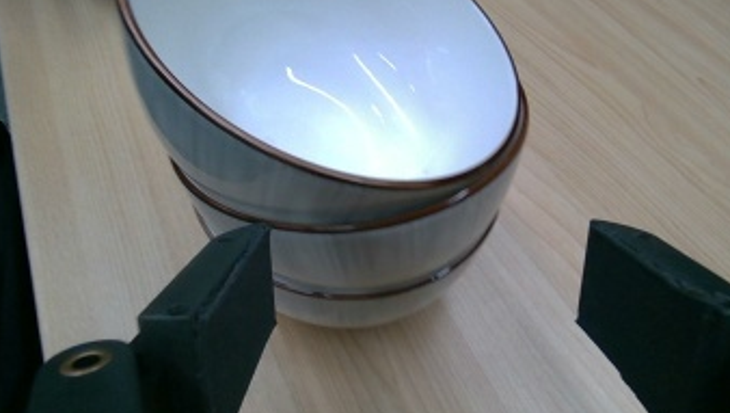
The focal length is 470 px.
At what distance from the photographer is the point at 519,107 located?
0.15 metres

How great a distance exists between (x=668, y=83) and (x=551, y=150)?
0.12 m

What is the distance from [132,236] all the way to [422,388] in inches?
5.95

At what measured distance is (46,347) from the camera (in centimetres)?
19.5

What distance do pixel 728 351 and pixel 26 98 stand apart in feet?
1.10

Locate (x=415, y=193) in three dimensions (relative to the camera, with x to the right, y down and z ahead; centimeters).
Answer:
(1.3, -0.3, 11.4)

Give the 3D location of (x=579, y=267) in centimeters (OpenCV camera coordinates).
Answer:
(10.7, 3.0, 22.7)

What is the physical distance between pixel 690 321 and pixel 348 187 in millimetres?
71

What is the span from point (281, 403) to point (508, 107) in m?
0.14

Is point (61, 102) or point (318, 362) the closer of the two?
point (318, 362)

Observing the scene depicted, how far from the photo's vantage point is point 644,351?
3.02 inches

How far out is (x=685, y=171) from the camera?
0.876 ft

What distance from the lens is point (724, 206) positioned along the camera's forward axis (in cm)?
25.3

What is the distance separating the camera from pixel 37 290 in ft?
0.69

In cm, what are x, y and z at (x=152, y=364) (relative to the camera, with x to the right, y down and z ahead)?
(-3.0, 2.2, 6.7)

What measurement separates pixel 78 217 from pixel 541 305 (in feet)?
0.74

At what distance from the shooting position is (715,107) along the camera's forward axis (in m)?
0.30

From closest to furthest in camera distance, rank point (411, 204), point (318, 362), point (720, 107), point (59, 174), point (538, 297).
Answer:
point (411, 204) → point (318, 362) → point (538, 297) → point (59, 174) → point (720, 107)

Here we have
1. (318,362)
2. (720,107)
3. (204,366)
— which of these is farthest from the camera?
(720,107)

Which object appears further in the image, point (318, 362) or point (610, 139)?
point (610, 139)

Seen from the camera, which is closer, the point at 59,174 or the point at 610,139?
the point at 59,174

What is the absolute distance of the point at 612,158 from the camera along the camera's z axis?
27.1cm

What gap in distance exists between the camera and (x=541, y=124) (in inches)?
11.23
